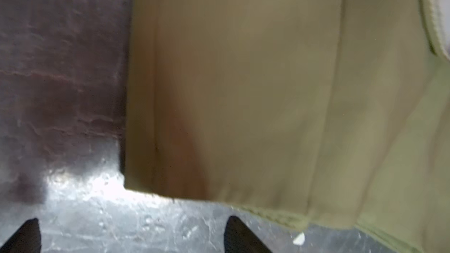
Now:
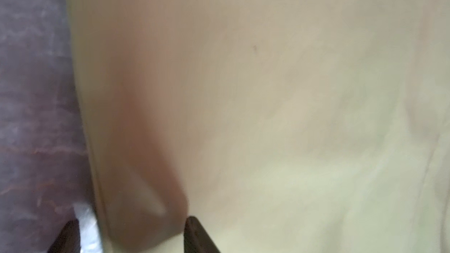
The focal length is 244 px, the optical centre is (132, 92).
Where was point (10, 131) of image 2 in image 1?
out of view
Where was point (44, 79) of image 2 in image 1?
[15, 3]
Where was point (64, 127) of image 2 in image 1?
[38, 51]
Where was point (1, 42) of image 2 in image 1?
out of view
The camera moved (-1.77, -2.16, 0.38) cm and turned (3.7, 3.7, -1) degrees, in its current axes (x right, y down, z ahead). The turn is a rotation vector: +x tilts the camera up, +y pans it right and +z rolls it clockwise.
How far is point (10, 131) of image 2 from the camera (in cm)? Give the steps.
Match in image 1: out of view, so can't triangulate
Depth ≈ 8.4 cm
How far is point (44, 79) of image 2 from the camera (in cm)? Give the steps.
Match in image 1: (15, 3)
Lens distortion: small, but non-square pixels can throw off triangulation
Depth ≈ 8.5 cm
